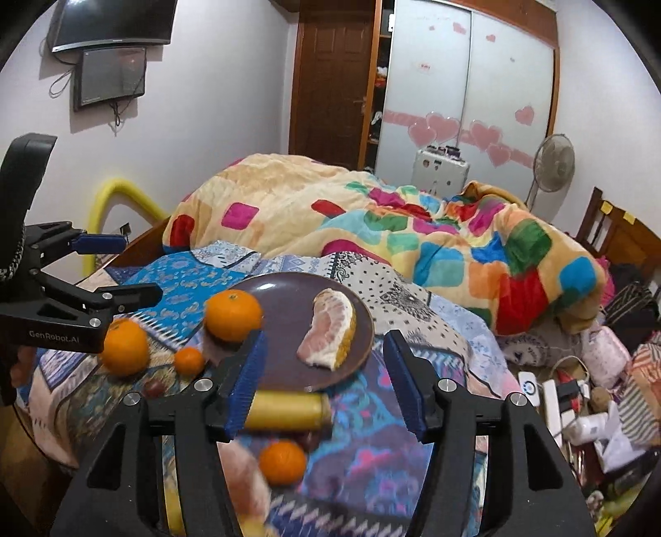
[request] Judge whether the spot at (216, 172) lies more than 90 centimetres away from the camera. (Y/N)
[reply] Y.
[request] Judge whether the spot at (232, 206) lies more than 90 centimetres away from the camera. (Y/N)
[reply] N.
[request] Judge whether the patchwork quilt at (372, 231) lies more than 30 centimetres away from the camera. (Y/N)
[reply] Y.
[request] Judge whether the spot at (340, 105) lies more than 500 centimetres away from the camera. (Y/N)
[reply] N.
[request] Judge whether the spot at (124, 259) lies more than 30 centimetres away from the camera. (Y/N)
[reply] Y.
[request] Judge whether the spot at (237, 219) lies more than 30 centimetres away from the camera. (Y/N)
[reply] Y.
